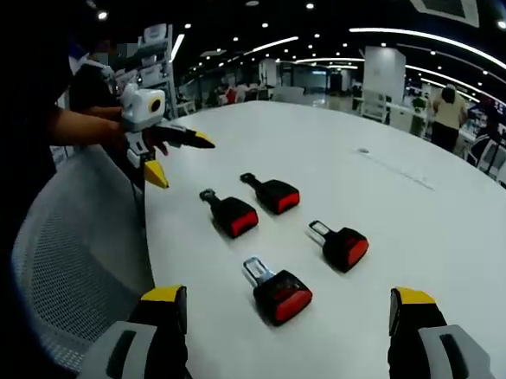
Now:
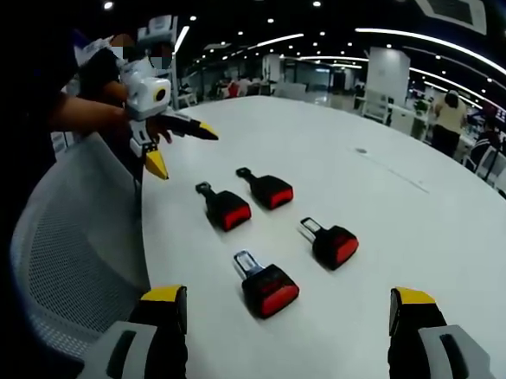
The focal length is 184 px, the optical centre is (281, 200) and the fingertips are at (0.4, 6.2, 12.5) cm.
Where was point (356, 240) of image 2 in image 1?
[366, 241]
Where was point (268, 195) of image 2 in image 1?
[275, 199]
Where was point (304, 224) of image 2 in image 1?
[313, 227]
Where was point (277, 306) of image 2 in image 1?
[290, 312]
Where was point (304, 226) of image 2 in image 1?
[313, 229]
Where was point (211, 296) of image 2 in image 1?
[221, 304]
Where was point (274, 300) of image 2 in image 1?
[287, 306]
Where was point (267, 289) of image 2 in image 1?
[280, 295]
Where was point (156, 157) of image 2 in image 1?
[155, 167]
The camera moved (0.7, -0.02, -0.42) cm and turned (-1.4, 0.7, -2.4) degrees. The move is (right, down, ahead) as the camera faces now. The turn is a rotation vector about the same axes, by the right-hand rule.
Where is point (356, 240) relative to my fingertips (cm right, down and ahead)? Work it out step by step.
Same point in image 1: (366, 241)
Lens distortion: small
With the camera's turn undone = (366, 241) rotated by (1.4, -0.7, 2.4) degrees = (361, 240)
Parallax in x = 361 - 356 = 5 px, too small to triangulate
Depth by eye ≈ 22.9 cm
Right of the camera ≈ 10.1 cm
Down from the camera ≈ 5.4 cm
From the fingertips = (right, down, depth) - fingertips = (10.1, 5.4, 22.9) - (0.4, 6.2, 12.5) = (9.7, -0.8, 10.4) cm
Would the fingertips close on that exact spot? no
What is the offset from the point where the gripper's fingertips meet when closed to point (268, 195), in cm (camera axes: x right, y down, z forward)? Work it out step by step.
Same point in image 1: (275, 199)
Lens distortion: small
With the camera's turn undone = (275, 199) rotated by (1.4, -0.7, 2.4) degrees = (273, 194)
Parallax in x = 273 - 268 = 5 px, too small to triangulate
Depth by eye ≈ 29.8 cm
Right of the camera = (x - centre x) * depth / focal length = (268 - 281) * 29.8 / 184 = -2.1 cm
Down from the camera = (y - centre y) * depth / focal length = (195 - 200) * 29.8 / 184 = -0.8 cm
From the fingertips = (right, down, depth) - fingertips = (-2.1, -0.8, 29.8) - (0.4, 6.2, 12.5) = (-2.5, -7.0, 17.3) cm
Would the fingertips close on that exact spot? no
